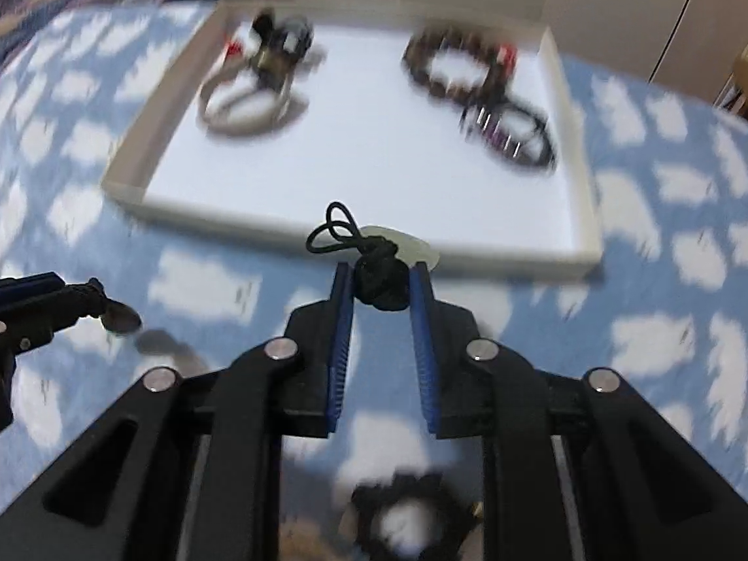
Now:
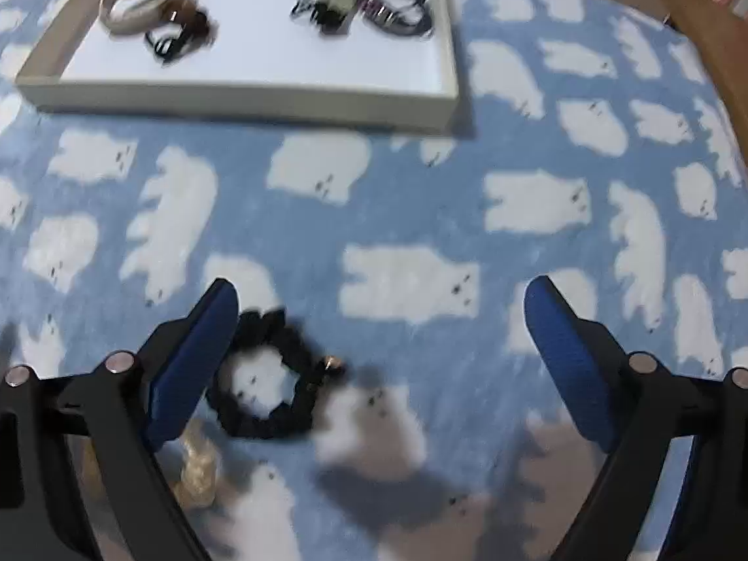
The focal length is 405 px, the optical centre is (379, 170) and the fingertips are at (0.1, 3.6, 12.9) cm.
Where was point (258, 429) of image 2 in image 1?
out of view
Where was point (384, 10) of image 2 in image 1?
[511, 141]
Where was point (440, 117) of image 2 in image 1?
[581, 271]
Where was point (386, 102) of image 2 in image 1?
[534, 264]
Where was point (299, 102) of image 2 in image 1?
[447, 257]
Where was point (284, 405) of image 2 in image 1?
[433, 545]
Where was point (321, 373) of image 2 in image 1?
[470, 516]
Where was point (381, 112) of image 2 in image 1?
[528, 268]
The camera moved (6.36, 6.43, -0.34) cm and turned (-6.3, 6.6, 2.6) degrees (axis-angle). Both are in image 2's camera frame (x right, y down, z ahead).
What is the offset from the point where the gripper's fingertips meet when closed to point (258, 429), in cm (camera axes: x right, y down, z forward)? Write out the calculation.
Match in image 1: out of view, so can't triangulate
Depth ≈ 15.0 cm
Right of the camera ≈ -5.5 cm
Down from the camera ≈ 11.7 cm
Offset = (right, down, depth) − fingertips = (-5.5, 11.7, 15.0) − (0.1, 3.6, 12.9) = (-5.6, 8.1, 2.1) cm
Is that point where the fingertips would close? no
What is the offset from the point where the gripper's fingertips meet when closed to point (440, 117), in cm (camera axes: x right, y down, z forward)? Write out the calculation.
Match in image 1: (581, 271)
Lens distortion: too large to triangulate
Depth ≈ 24.5 cm
Right of the camera = (x − centre x) × depth / focal length = (440 − 379) × 24.5 / 405 = 3.7 cm
Down from the camera = (y − centre y) × depth / focal length = (117 − 170) × 24.5 / 405 = -3.2 cm
Offset = (right, down, depth) − fingertips = (3.7, -3.2, 24.5) − (0.1, 3.6, 12.9) = (3.6, -6.8, 11.6) cm
Is that point where the fingertips would close? no
